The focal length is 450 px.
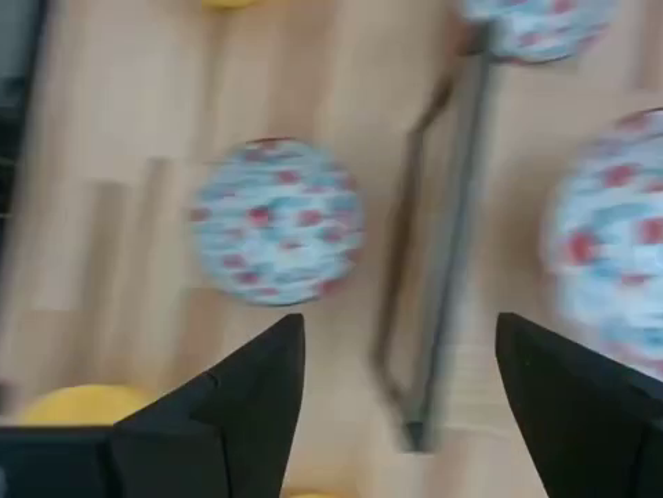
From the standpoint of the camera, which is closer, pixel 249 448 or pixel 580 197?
pixel 249 448

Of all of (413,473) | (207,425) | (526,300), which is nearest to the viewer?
(207,425)

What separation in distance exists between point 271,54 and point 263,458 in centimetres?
37.0

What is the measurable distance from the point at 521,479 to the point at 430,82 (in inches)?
13.72

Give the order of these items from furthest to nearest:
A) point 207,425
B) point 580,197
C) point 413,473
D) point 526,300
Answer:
point 413,473 > point 526,300 > point 580,197 > point 207,425

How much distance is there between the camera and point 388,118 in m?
0.381

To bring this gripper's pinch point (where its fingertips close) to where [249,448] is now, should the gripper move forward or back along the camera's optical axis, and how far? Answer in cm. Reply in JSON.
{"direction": "back", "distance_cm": 4.0}

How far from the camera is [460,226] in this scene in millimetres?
201

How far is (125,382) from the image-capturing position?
14.56 inches

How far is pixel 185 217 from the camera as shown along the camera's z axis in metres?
0.376

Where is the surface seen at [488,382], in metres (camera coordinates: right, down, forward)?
(0.083, 0.071, 0.232)

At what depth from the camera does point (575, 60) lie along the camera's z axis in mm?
383

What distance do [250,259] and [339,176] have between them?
9.7cm

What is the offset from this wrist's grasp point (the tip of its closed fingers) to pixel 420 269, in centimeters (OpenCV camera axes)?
(5.9, -0.2, 26.8)

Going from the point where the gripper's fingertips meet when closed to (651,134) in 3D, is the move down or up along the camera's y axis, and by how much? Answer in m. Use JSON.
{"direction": "up", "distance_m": 0.068}

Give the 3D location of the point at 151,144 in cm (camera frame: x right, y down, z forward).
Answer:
(-14.9, -8.6, 37.8)

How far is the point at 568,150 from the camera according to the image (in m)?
0.236

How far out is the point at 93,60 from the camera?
38.1 centimetres

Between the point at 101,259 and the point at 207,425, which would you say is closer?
the point at 207,425

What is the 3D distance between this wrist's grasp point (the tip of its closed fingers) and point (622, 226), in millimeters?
141

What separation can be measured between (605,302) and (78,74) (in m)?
0.417

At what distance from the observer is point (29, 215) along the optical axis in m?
0.375

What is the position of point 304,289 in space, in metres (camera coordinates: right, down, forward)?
(-0.019, 0.030, 0.330)

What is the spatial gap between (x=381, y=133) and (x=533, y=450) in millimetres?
326

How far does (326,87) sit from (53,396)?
1.044 feet

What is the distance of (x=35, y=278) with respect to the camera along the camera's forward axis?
0.373m

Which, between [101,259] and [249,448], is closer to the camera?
[249,448]
